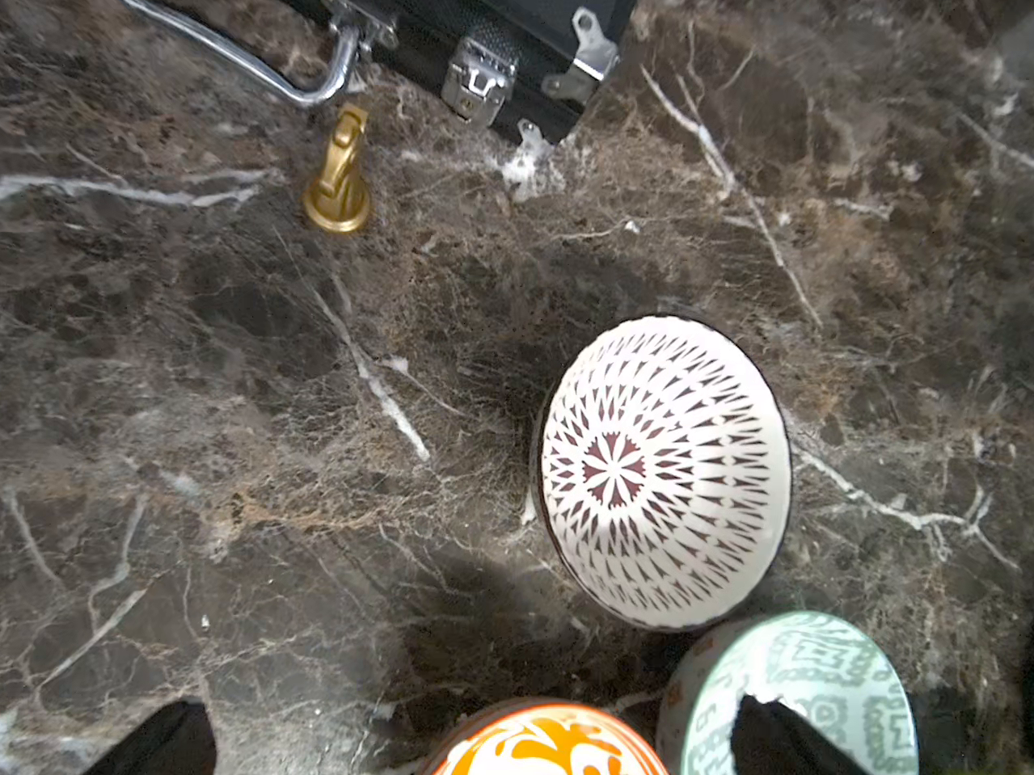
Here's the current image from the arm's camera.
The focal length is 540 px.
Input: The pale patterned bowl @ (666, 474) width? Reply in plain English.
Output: Probably around 10.2 cm.
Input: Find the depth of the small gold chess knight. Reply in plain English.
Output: Somewhere near 22.0 cm.
